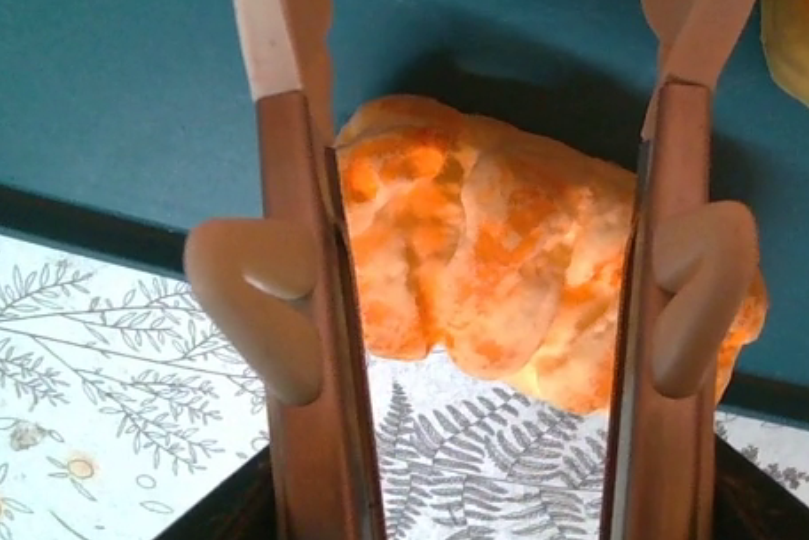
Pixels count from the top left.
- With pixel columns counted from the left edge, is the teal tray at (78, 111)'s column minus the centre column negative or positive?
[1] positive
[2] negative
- [2] negative
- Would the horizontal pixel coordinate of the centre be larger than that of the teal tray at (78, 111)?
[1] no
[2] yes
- [2] yes
